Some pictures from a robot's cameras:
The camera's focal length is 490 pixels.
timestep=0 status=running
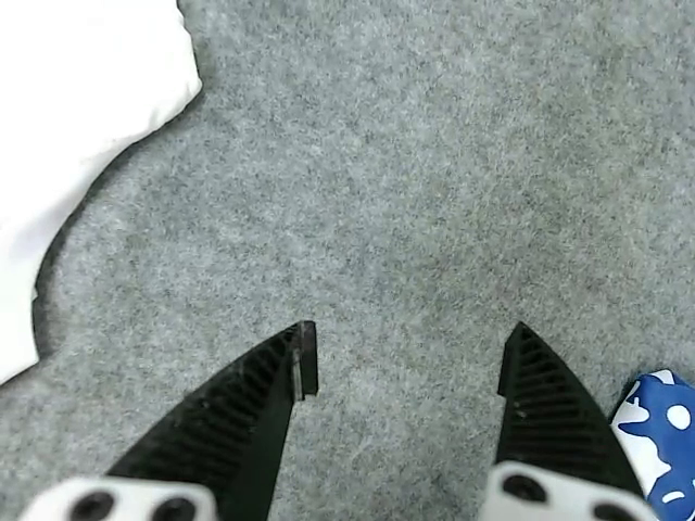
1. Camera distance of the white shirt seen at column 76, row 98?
172 mm.
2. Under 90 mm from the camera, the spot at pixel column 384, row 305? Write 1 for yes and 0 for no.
0
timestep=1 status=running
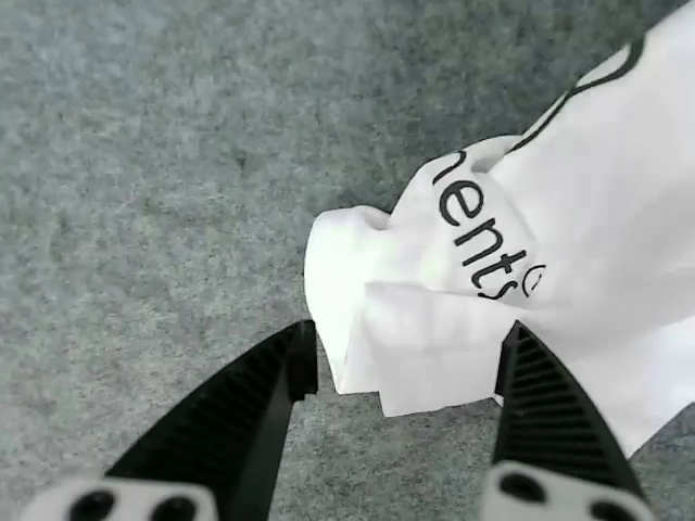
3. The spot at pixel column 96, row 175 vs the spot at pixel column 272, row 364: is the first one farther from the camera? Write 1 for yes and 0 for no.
1
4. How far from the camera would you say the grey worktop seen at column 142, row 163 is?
161 mm.
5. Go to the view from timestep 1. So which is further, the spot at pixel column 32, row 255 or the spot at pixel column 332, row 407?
The spot at pixel column 332, row 407.
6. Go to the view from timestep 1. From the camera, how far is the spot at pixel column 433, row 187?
144 mm.
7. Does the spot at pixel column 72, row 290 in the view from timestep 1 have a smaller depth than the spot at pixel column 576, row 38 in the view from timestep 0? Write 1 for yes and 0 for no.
1
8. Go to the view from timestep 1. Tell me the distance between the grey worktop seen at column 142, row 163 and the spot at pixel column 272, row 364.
87 mm.
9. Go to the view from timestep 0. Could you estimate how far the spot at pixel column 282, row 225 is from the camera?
200 mm.
